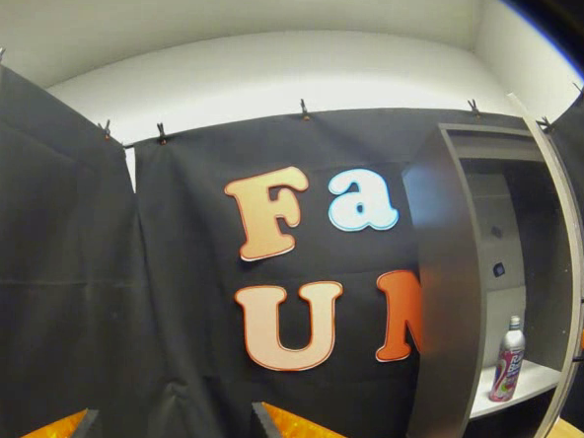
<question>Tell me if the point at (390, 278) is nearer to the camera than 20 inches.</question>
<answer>no</answer>
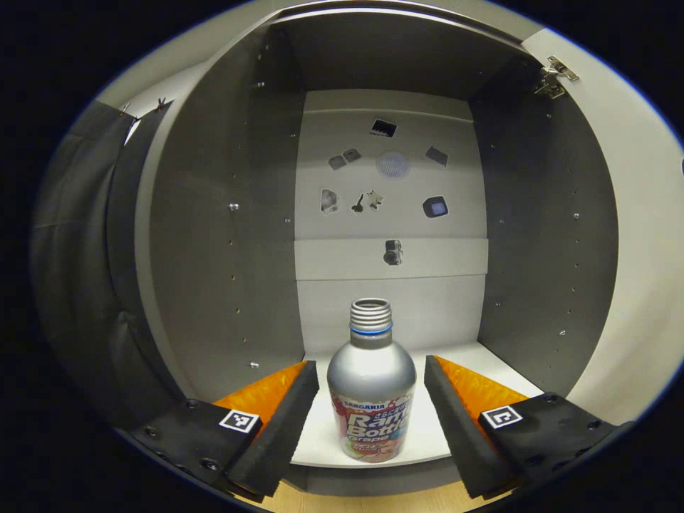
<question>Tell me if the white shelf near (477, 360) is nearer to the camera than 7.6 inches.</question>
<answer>no</answer>
